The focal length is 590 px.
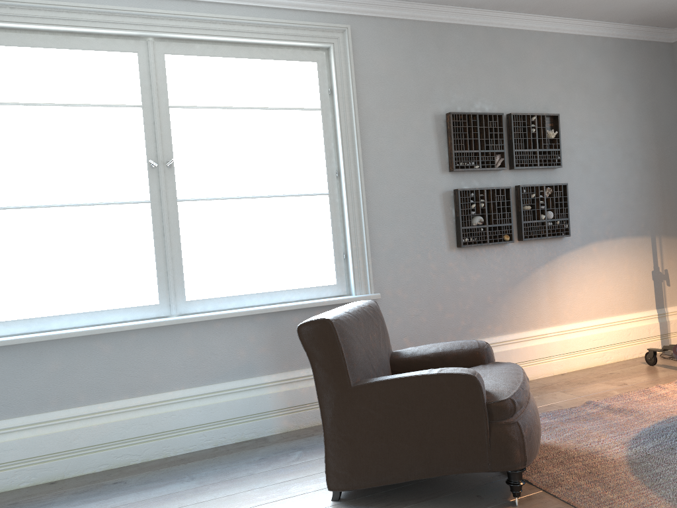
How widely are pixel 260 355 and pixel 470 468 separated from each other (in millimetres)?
1637

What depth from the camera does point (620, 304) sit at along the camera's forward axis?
4.79 meters

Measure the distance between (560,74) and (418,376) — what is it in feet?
10.8

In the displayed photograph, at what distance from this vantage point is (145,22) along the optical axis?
3387 mm

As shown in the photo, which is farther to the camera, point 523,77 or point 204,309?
point 523,77

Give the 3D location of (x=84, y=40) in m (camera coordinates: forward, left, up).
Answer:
(3.31, 1.43, 1.18)

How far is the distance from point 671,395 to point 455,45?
2729 mm

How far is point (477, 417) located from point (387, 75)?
2.55m

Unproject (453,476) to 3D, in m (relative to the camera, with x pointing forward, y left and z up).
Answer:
(2.67, -0.53, -1.03)

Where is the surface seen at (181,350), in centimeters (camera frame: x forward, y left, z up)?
(341, 91, -59)

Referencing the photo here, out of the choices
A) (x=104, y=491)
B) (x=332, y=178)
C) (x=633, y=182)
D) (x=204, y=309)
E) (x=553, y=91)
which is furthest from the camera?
(x=633, y=182)

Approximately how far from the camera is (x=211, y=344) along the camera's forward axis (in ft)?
11.4

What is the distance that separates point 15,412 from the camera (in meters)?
3.06

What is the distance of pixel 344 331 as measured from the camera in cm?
251

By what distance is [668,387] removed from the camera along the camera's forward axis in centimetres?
370

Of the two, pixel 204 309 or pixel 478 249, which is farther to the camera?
pixel 478 249

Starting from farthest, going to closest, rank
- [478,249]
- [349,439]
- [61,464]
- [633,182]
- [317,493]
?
[633,182]
[478,249]
[61,464]
[317,493]
[349,439]

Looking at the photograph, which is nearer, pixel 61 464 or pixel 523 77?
pixel 61 464

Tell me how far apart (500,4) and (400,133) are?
1.23 meters

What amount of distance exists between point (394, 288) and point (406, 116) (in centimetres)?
120

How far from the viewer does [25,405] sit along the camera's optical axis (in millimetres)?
3082

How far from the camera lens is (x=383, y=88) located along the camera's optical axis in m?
4.01

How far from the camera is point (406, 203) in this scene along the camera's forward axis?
4.04 metres
